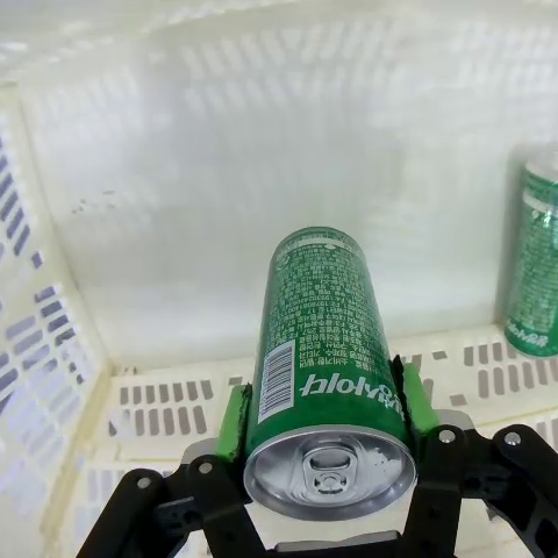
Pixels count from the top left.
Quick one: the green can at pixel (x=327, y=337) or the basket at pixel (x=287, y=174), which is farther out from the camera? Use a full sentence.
Looking at the basket at pixel (x=287, y=174) and the green can at pixel (x=327, y=337), the one further back is the basket.
